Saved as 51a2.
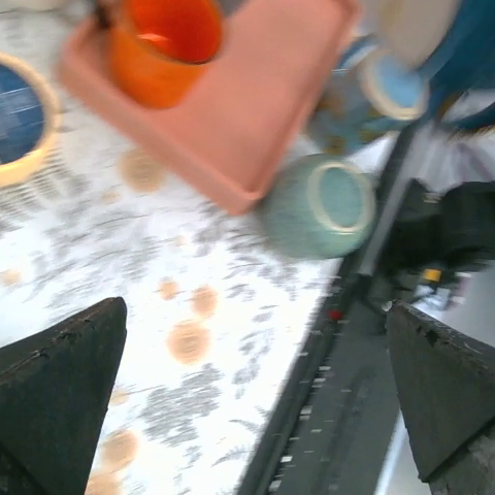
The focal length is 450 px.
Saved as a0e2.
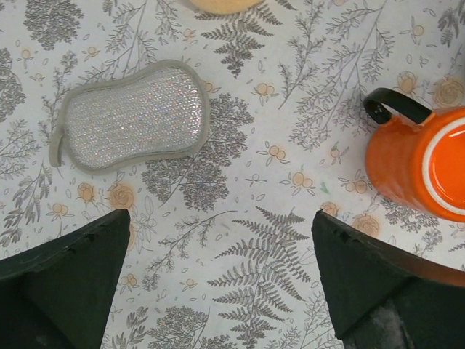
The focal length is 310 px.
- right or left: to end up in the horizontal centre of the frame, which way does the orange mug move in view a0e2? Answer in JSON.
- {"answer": "left"}
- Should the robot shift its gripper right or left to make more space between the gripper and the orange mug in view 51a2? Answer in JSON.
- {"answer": "right"}
